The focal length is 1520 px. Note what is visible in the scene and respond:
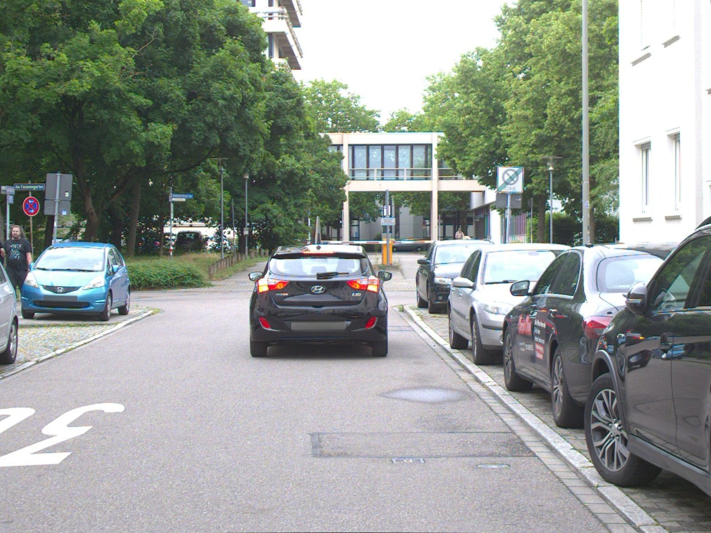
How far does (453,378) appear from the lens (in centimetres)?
1660

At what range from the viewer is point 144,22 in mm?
48500

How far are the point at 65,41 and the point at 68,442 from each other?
4177 cm

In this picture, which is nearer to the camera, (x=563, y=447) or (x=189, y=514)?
(x=189, y=514)

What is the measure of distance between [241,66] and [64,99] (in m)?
8.07

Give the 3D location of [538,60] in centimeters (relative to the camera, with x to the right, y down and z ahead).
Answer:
(863, -966, 7184)

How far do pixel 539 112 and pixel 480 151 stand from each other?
7.96m

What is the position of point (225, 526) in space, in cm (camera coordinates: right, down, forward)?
(-69, 137, 811)

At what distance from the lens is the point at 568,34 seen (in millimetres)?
66267

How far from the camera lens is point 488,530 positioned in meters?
8.06

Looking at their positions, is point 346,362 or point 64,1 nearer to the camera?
point 346,362

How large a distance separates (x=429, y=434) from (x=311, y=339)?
6.96 m

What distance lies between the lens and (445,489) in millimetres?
9333

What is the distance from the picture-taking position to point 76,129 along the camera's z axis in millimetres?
52463

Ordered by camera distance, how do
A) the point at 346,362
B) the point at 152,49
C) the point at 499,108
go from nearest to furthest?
1. the point at 346,362
2. the point at 152,49
3. the point at 499,108

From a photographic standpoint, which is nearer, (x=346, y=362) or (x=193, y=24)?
(x=346, y=362)

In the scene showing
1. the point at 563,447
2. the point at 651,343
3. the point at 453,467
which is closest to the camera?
the point at 651,343

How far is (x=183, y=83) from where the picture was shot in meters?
52.1

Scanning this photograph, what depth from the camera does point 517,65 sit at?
242ft

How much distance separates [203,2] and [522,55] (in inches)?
916

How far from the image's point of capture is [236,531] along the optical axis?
8.03 metres

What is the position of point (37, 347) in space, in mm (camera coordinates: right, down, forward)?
(-4741, 1201, 22614)

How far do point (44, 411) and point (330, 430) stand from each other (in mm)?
3290
